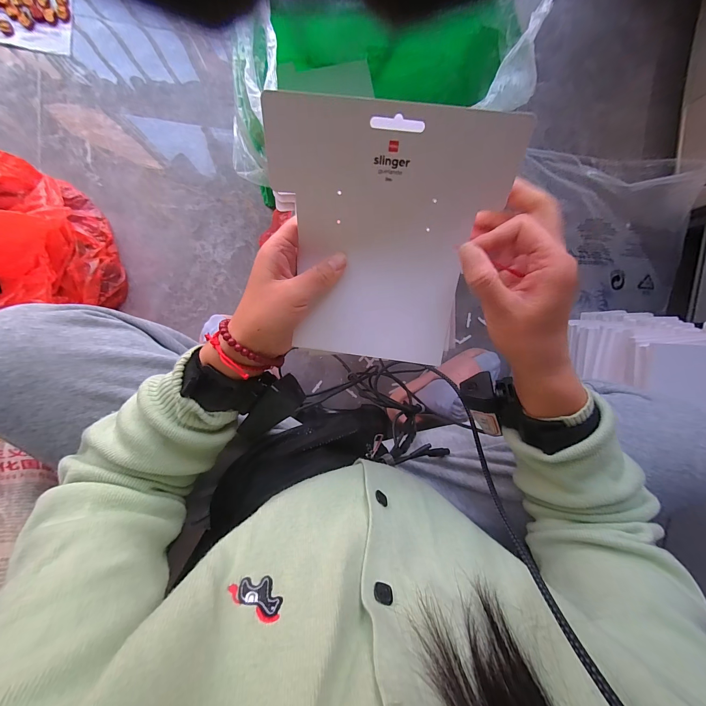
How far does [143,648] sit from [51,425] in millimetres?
224

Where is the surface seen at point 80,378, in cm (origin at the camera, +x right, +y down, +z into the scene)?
(-24.5, 2.3, 27.5)

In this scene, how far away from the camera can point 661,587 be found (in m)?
0.22

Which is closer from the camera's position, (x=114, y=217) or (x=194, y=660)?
(x=194, y=660)

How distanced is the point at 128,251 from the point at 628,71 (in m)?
1.16

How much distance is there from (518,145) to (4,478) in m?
0.54

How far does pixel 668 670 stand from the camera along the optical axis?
177 millimetres

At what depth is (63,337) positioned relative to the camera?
0.899 feet

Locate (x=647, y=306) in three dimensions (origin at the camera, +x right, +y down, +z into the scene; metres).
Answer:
(0.710, -0.112, 0.737)

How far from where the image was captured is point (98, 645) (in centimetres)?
15.5

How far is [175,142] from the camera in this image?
2.028 ft

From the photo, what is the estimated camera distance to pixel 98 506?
0.23m

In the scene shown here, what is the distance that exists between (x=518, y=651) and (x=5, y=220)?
0.73m

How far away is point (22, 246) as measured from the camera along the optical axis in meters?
0.48

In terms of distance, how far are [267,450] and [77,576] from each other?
19.7 cm

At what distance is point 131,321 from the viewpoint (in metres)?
0.34

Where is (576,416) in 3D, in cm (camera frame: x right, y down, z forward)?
(17.0, 4.8, 23.2)

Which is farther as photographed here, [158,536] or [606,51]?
[606,51]

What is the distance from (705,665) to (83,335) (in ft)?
1.68

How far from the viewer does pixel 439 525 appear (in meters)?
0.27

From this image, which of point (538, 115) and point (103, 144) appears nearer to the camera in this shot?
point (103, 144)

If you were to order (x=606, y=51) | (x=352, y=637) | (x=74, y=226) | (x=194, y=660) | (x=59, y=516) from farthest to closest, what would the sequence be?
1. (x=606, y=51)
2. (x=74, y=226)
3. (x=59, y=516)
4. (x=352, y=637)
5. (x=194, y=660)

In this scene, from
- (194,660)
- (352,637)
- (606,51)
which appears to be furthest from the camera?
(606,51)
